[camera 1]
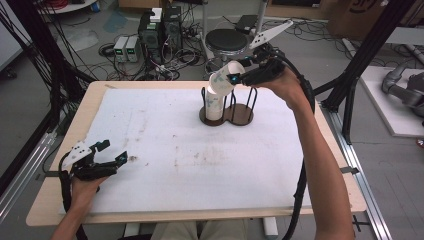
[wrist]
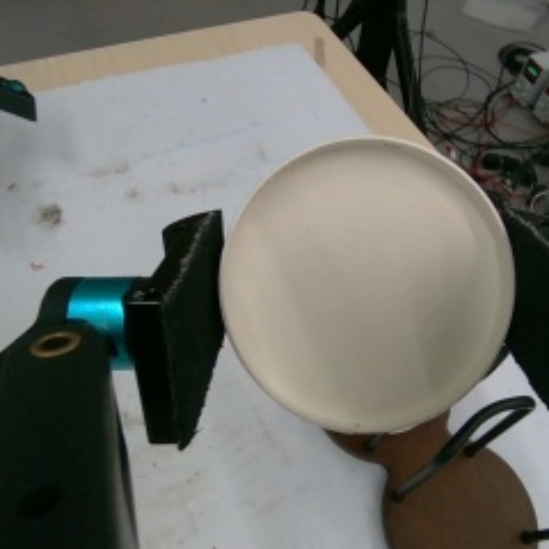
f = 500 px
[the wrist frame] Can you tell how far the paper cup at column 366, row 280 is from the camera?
Approx. 9.8 cm.
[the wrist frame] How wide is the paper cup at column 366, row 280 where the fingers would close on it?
Approx. 5.6 cm.
